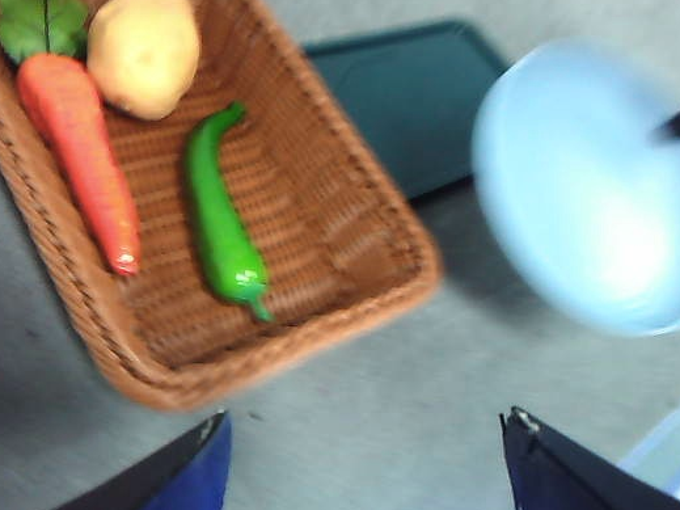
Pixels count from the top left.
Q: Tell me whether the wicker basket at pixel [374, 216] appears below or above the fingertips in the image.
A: Above.
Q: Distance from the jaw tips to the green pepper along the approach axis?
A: 232 mm.
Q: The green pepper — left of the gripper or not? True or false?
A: True.
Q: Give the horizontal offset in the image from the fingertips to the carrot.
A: Left: 162 mm.
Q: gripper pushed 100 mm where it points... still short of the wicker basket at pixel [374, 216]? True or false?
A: True.
